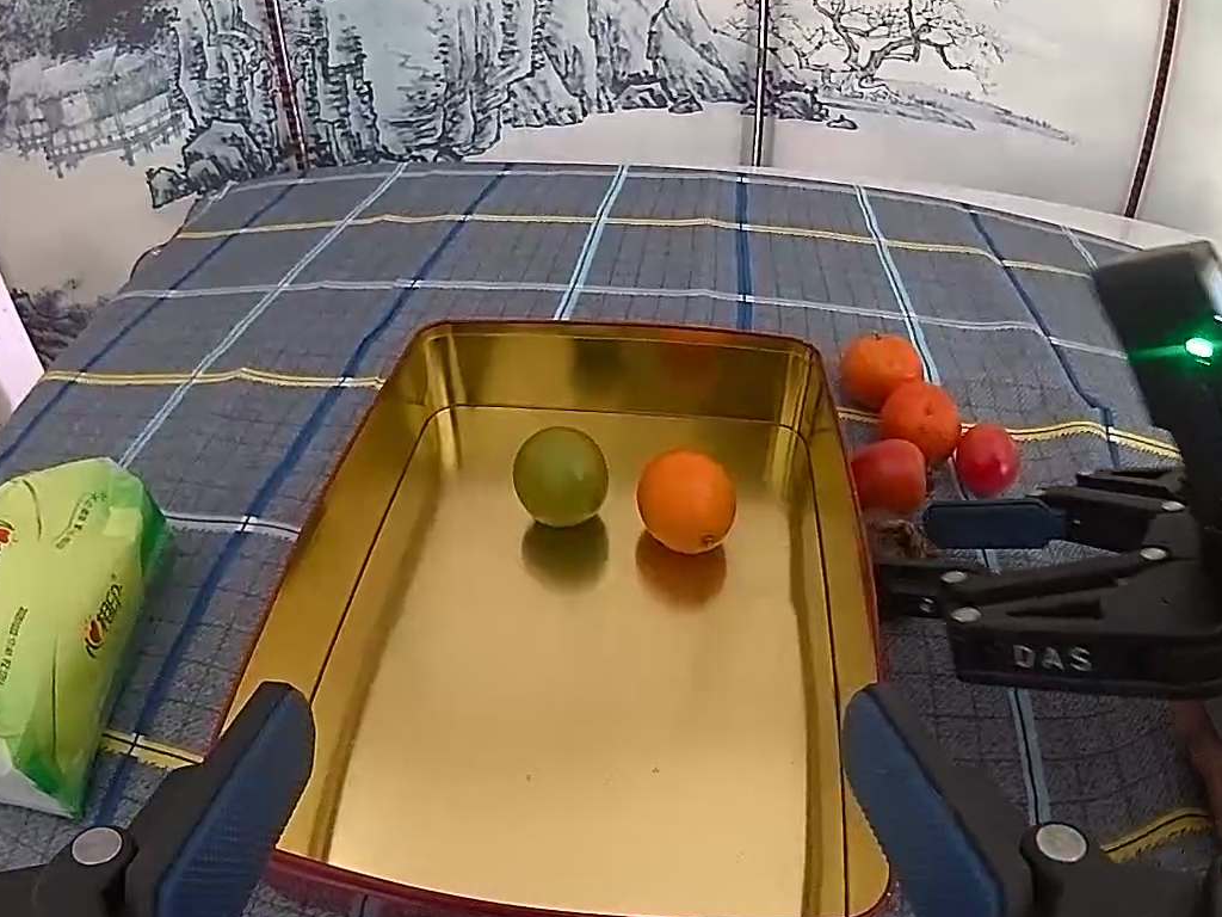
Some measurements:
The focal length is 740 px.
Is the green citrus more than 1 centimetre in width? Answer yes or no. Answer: yes
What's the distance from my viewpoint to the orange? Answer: roughly 25.7 centimetres
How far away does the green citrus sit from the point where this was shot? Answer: roughly 26.7 centimetres
